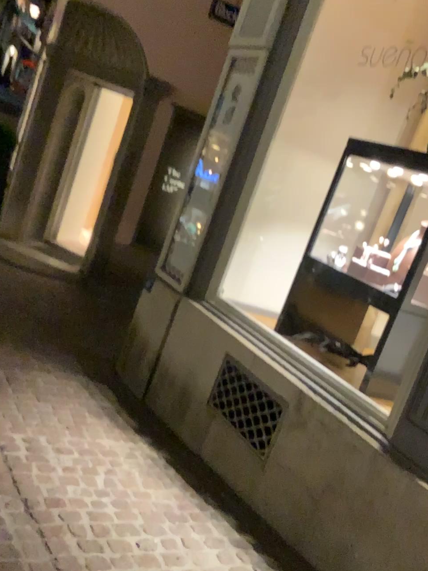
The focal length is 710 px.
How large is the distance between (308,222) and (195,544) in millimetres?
2280

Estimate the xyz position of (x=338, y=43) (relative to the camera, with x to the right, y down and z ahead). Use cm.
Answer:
(75, -146, 430)

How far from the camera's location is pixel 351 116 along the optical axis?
175 inches

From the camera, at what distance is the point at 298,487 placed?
3159mm

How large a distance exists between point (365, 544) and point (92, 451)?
4.81 ft

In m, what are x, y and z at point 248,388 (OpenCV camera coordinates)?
(0.18, 0.54, 3.71)

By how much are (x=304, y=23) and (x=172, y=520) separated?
9.36 ft

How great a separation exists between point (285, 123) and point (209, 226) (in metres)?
0.79

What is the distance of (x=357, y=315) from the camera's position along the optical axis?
446cm

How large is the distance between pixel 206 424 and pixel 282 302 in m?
0.91

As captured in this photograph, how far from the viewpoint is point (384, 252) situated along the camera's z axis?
4.43 metres

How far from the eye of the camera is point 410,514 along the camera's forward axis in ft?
8.52

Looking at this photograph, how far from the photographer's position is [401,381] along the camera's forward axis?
10.3 ft

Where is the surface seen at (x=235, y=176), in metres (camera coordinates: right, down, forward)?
(0.13, -0.67, 4.39)

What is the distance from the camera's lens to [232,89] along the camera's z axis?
15.0ft

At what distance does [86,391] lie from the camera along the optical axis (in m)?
4.47

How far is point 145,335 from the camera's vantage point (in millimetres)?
4747
